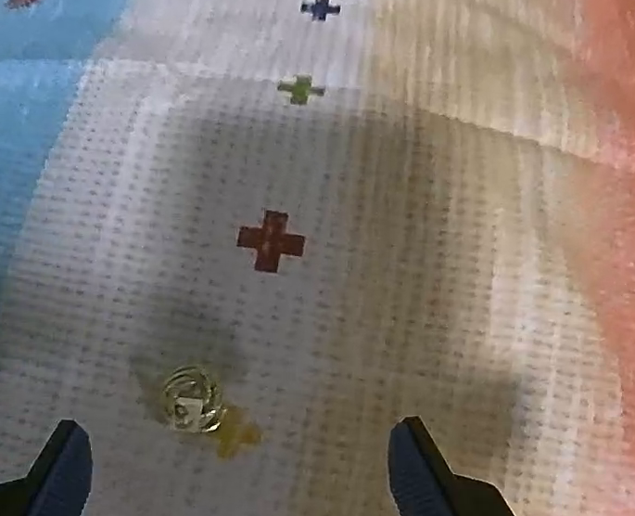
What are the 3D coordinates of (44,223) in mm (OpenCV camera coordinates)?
(-90, -12, 173)

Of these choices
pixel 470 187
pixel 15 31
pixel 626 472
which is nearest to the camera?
pixel 626 472

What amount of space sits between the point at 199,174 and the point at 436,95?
0.298 feet

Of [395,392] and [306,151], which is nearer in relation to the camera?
[395,392]

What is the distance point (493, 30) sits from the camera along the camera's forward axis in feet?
0.729

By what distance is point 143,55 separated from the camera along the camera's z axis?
20.5 centimetres

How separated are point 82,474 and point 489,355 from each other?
4.61 inches

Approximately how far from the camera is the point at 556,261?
177mm

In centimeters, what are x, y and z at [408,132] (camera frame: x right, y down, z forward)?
(3.2, -4.3, 19.3)

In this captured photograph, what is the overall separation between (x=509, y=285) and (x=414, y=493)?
9.0 centimetres

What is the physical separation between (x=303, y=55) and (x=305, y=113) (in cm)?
3.0

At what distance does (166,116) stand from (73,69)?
0.050 metres

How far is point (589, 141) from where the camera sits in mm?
201

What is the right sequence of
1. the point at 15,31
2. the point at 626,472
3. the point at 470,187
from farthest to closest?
the point at 15,31 → the point at 470,187 → the point at 626,472

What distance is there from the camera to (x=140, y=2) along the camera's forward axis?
0.220 meters

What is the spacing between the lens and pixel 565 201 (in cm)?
18.8

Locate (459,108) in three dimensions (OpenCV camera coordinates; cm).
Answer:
(5.3, -5.5, 20.1)

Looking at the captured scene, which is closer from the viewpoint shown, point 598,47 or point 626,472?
point 626,472

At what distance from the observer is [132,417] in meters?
0.150

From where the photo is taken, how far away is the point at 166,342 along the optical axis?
0.159 meters

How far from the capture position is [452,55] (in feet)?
0.698

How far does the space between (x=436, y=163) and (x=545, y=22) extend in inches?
4.21

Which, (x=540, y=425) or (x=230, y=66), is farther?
(x=230, y=66)
